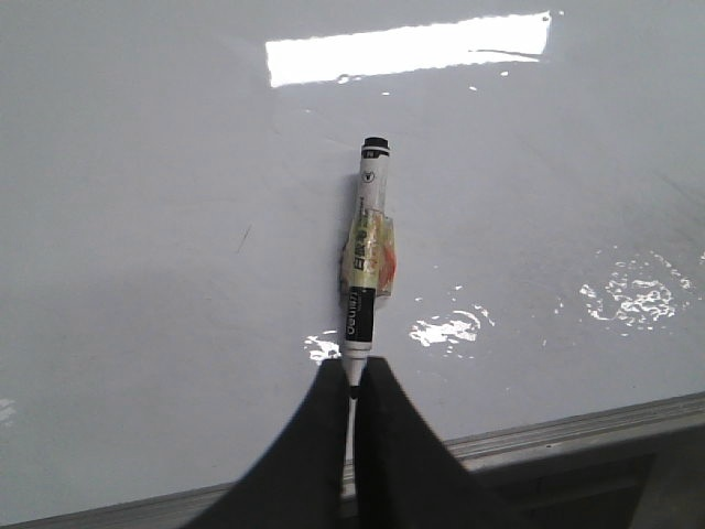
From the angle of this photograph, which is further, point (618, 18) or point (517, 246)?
point (618, 18)

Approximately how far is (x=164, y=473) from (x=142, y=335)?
70 millimetres

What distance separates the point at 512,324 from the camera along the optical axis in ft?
1.041

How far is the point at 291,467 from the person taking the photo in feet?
0.240

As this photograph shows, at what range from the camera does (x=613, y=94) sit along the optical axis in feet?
1.137

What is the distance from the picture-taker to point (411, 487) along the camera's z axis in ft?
0.227

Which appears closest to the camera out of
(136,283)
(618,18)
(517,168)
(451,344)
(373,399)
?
(373,399)

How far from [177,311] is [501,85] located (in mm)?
233

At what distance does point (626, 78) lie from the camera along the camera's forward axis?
34.9 cm

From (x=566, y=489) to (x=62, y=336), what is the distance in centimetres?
35.9

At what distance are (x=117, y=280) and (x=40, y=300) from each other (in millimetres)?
38

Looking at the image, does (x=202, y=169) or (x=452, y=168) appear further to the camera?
(x=452, y=168)

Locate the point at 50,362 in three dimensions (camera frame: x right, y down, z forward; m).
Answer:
(-0.152, 0.060, 0.276)

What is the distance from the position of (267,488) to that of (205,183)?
9.91 inches

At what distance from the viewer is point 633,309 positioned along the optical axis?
1.083ft

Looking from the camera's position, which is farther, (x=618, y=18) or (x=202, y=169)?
(x=618, y=18)

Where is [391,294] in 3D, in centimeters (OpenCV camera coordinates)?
(2.2, 3.0, 30.8)

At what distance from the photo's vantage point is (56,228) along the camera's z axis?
28.6 cm

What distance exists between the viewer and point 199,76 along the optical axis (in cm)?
30.9

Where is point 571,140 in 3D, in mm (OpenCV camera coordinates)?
(135, -63, 339)

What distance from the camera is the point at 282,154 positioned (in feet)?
1.018

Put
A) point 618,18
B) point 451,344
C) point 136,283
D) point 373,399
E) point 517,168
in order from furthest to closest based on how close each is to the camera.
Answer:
point 618,18 > point 517,168 > point 451,344 > point 136,283 > point 373,399

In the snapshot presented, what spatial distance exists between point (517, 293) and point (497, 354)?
37mm
